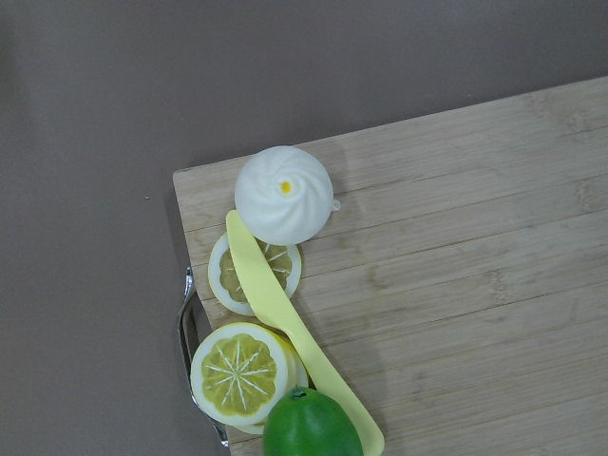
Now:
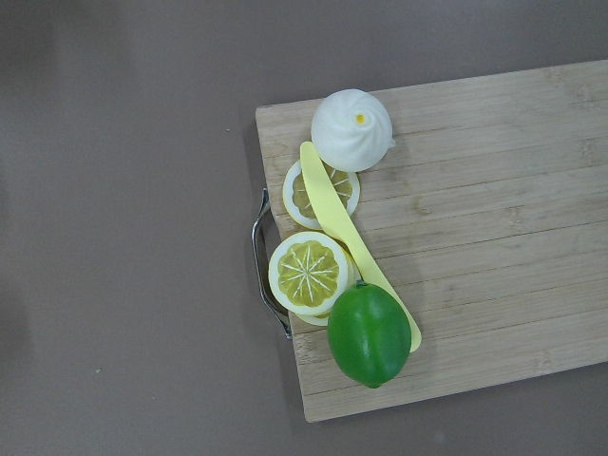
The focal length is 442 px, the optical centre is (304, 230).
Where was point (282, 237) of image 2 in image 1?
[211, 328]
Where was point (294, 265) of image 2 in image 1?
[222, 366]
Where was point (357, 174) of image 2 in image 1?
[297, 245]
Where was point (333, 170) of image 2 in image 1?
[266, 244]
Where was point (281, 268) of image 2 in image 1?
[206, 370]
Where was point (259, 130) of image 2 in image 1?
[179, 199]
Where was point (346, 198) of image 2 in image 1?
[284, 275]
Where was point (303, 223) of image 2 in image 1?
[234, 309]
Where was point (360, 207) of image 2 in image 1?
[303, 284]
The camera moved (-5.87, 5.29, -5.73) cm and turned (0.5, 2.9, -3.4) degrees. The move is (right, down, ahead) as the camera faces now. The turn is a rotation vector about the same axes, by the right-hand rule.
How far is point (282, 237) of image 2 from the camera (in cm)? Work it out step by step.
In image 1: (211, 328)
Lens distortion: small
Without the rotation = (211, 328) rotated by (-0.5, -2.9, 3.4) degrees = (181, 327)
Disparity in x = 181 - 282 = -101 px
Pixels from centre = 181 - 304 = -123 px
Depth = (focal length · move right - pixels from centre · move ahead) / disparity = (442 · (-5.87) - (-123) · (-5.73)) / (-101) = (-2594.54 - 704.79) / (-101) = -3299.33 / (-101) = 32.7 cm
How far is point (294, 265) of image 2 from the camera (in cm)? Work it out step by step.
In image 1: (222, 366)
Lens distortion: small
Without the rotation = (222, 366) rotated by (-0.5, -2.9, 3.4) degrees = (190, 366)
Disparity in x = 190 - 294 = -104 px
Pixels from centre = 190 - 304 = -114 px
Depth = (focal length · move right - pixels from centre · move ahead) / disparity = (442 · (-5.87) - (-114) · (-5.73)) / (-104) = (-2594.54 - 653.22) / (-104) = -3247.76 / (-104) = 31.2 cm
